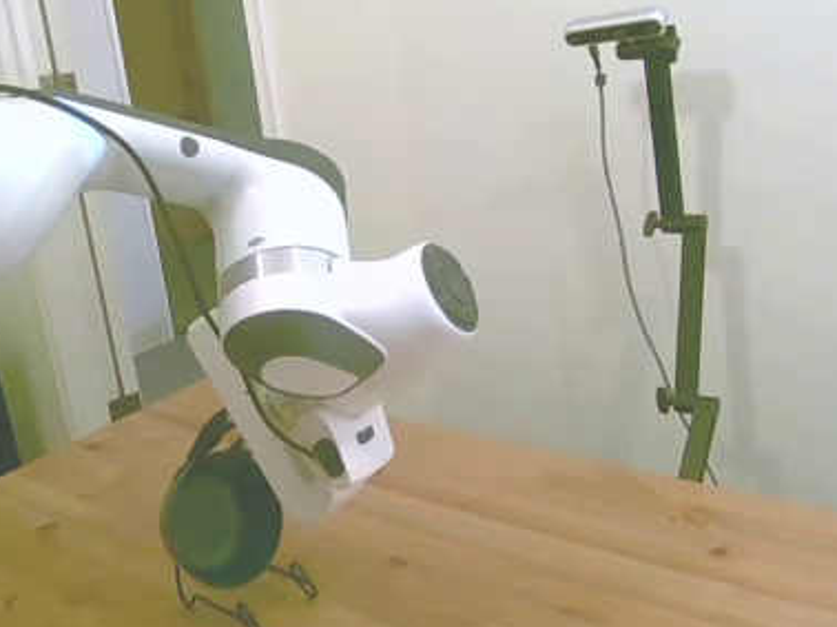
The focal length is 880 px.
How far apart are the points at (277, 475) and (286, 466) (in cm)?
1.5
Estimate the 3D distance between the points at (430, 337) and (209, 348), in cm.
23.4
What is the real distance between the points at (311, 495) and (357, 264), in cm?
22.9
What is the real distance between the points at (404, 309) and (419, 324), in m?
0.015
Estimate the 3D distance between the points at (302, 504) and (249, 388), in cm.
10.4
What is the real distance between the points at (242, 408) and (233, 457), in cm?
5.8
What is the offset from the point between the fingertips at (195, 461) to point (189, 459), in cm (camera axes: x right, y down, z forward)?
-0.4, -0.5, -1.4
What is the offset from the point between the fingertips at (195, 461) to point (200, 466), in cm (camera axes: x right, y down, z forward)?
0.7, 0.0, -2.1
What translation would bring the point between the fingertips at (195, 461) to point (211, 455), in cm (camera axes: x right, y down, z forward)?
1.9, -1.3, -3.4
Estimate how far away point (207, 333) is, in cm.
74.3
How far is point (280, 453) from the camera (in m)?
0.723
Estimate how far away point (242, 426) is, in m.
0.743
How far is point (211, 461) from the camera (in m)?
0.789
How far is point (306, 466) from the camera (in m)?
0.711
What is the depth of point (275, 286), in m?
0.555
